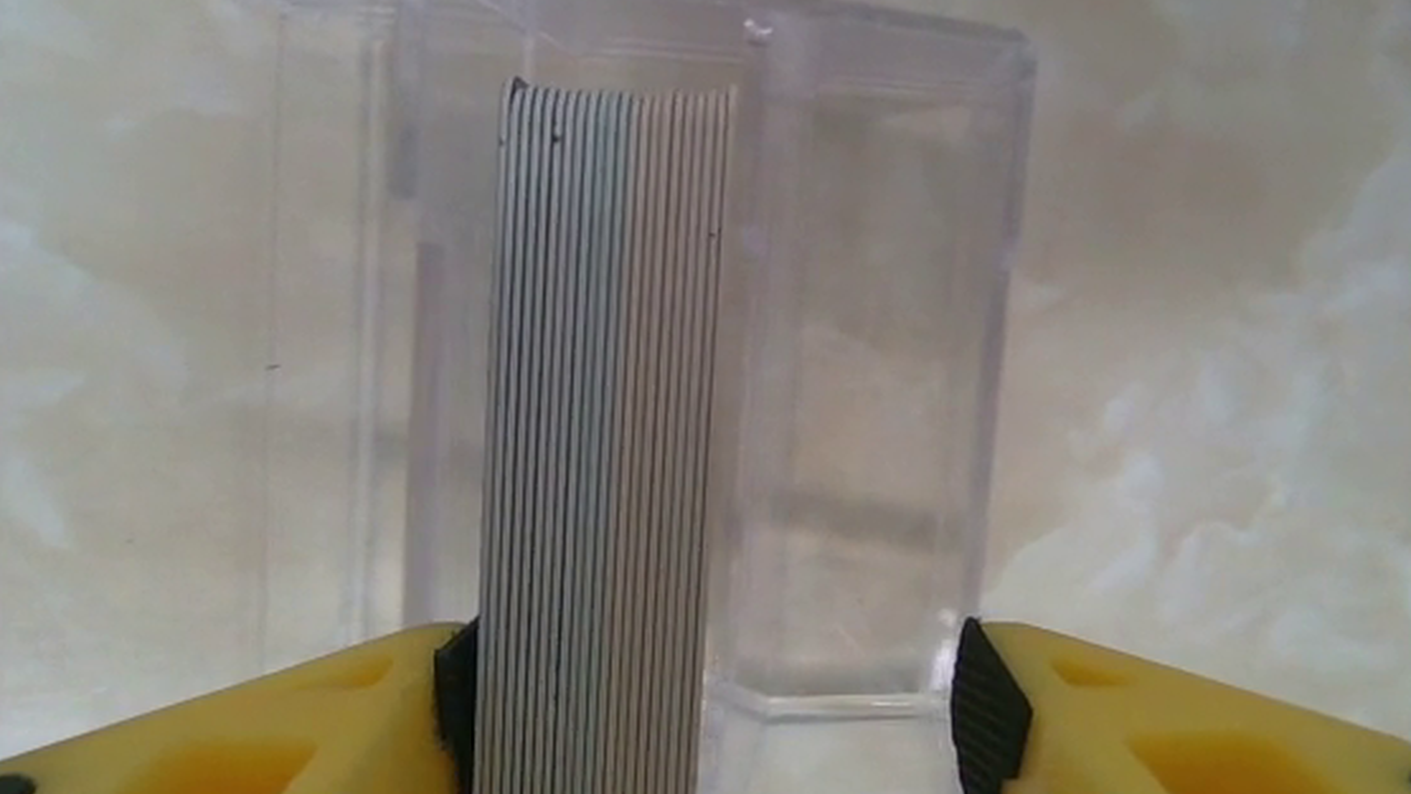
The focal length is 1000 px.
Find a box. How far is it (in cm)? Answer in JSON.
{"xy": [161, 310], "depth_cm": 14.0}
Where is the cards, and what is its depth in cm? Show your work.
Pixel: (615, 437)
Opposite edges: (485, 485), (703, 496)
Span in pixels = sqrt((703 - 485)^2 + (496 - 485)^2) = 218 px
Real span: about 1.8 cm
Distance = focal length * real span / span in pixels = 1000 * 1.8 / 218 = 8.3 cm
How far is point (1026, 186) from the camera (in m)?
0.162
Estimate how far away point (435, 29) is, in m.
0.143
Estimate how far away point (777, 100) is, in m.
0.153
